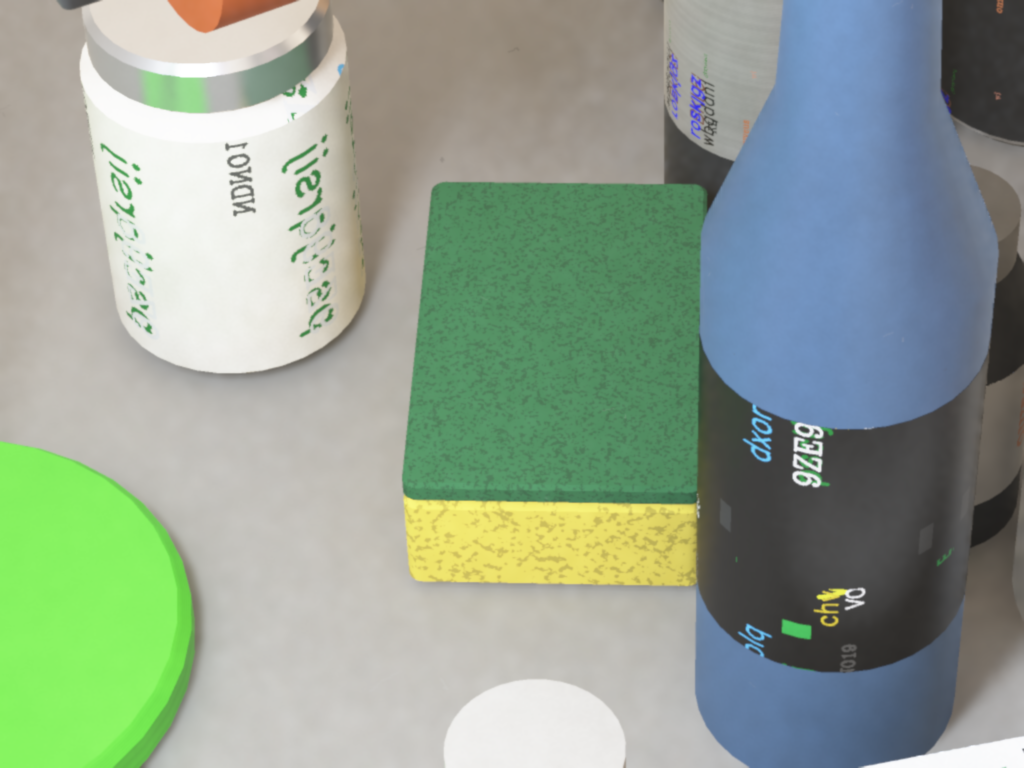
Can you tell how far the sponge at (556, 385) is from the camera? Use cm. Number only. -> 79
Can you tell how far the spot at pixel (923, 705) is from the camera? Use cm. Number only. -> 74
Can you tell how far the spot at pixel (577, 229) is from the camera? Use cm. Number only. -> 83
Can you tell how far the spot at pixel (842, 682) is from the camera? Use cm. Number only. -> 72
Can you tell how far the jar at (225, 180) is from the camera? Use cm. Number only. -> 79
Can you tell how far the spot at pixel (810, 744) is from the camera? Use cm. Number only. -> 73
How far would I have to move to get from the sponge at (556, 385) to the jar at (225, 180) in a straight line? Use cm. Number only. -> 9
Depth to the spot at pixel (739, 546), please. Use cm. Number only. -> 70
